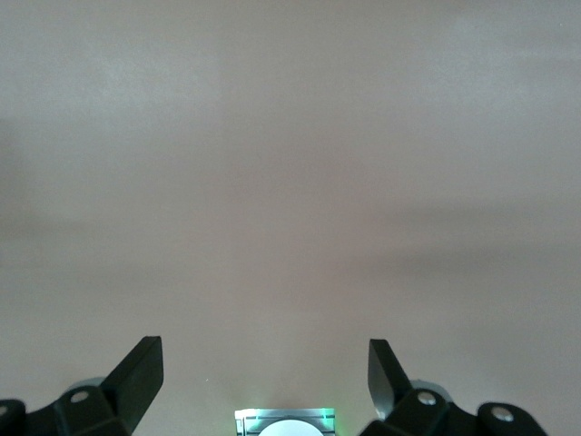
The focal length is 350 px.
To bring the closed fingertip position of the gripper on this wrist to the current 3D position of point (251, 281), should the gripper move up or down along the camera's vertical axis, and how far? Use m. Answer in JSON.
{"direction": "down", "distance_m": 0.048}

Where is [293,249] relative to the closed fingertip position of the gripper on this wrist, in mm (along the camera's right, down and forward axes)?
(12, -9, 436)

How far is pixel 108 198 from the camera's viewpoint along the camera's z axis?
22.78 inches

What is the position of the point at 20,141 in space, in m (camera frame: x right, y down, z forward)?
(-0.435, -0.125, 0.556)

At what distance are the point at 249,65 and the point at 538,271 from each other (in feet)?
1.955

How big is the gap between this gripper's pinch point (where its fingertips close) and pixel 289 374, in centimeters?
55.2

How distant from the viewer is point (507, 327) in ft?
2.087

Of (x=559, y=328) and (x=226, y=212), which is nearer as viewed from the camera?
(x=226, y=212)

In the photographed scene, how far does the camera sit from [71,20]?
1.677 ft

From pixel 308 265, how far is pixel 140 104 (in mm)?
374

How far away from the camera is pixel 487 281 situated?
61.3cm

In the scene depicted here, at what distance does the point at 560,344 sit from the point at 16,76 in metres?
1.027

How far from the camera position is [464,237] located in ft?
1.946

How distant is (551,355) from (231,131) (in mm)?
708

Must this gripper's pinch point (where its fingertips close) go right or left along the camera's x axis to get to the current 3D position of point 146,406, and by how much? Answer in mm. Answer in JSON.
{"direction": "left", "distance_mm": 46}

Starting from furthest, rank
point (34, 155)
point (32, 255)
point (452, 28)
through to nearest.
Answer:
point (32, 255) → point (34, 155) → point (452, 28)

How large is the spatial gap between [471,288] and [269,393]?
424mm

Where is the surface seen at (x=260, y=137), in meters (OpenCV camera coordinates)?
(-0.051, -0.129, 0.553)

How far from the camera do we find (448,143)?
55.4cm

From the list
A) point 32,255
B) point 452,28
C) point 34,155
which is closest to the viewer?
point 452,28

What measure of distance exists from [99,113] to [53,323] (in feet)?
1.288

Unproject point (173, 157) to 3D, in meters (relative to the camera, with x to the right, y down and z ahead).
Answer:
(-0.190, -0.099, 0.561)

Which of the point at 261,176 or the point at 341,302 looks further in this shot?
the point at 341,302

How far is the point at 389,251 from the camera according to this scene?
600 mm

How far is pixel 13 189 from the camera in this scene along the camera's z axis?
1.886ft

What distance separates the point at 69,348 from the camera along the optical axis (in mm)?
650

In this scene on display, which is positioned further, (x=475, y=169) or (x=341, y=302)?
(x=341, y=302)
